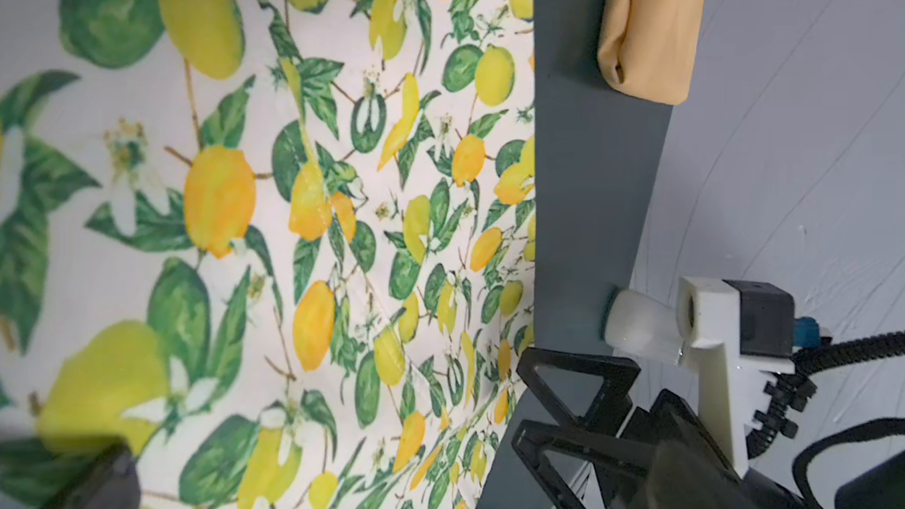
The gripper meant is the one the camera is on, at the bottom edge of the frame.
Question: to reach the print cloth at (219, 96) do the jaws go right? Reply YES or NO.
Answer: NO.

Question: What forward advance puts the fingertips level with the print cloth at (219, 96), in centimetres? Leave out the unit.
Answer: 4.5

